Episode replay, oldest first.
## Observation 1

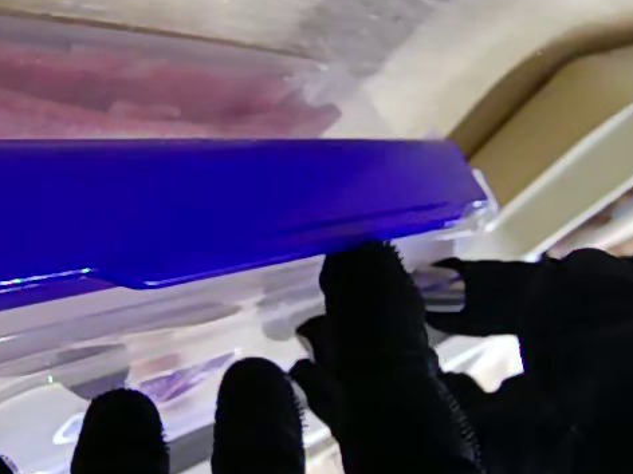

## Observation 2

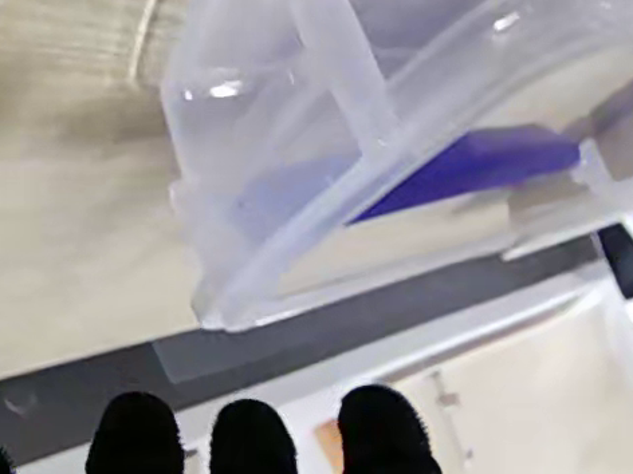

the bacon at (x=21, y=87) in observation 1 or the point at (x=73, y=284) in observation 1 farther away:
The bacon at (x=21, y=87) in observation 1
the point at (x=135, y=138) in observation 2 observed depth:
0.224 metres
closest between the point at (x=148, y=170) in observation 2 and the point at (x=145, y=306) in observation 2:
The point at (x=148, y=170) in observation 2
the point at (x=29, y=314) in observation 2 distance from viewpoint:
0.352 metres
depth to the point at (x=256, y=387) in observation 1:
0.147 metres
